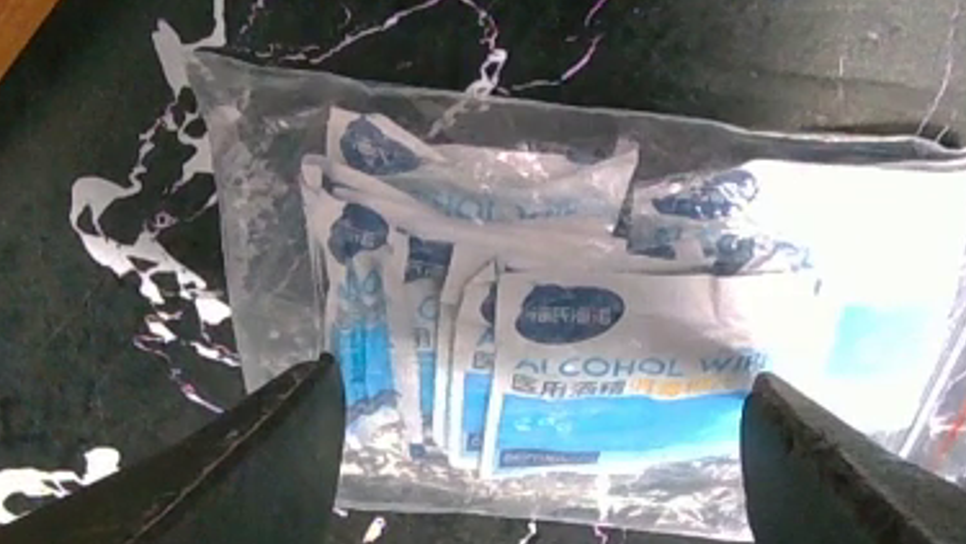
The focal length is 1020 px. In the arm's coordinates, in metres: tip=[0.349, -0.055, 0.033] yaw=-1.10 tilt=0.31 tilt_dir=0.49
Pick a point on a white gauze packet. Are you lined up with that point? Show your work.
White gauze packet: at (627, 369)
Spot straight below the gripper: (537, 365)
Gap right in the image ≈ 0.014 m
Gap up in the image ≈ -0.001 m
Image right, in the arm's axes = (cos(yaw), sin(yaw)) = (cos(-1.10), sin(-1.10)) = (0.454, -0.891)
Image up, in the arm's axes = (-sin(yaw), cos(yaw)) = (0.891, 0.454)
Move = gap right · image right + gap up · image up = 0.014 · (0.454, -0.891) + (-0.001) · (0.891, 0.454) = (0.005, -0.013) m
Goal = tip + move = (0.349, -0.055) + (0.005, -0.013) = (0.354, -0.068) m
Distance to move = √(0.005² + (-0.013)²) = 0.014 m
Lined up (within 0.02 m)? 0.014 < 0.02, so yes
